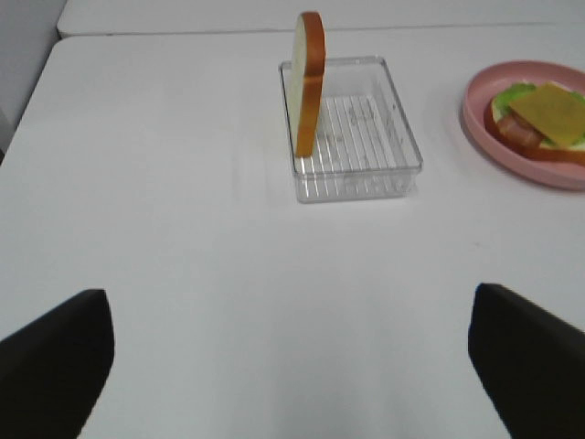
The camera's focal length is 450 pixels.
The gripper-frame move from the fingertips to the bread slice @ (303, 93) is 1 inch to the right, 0 inches up and 14 inches forward.
